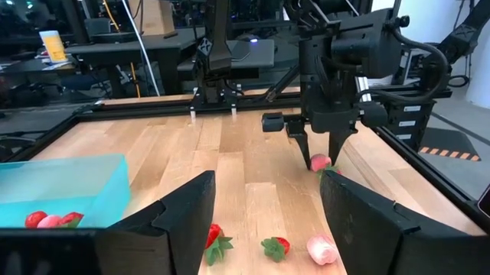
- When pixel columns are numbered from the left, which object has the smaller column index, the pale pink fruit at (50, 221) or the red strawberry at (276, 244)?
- The pale pink fruit
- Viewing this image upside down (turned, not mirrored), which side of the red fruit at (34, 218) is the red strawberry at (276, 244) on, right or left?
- Left
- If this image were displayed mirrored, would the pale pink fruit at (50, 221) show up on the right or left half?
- Right
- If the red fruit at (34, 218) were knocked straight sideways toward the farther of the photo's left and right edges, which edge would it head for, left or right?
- Right
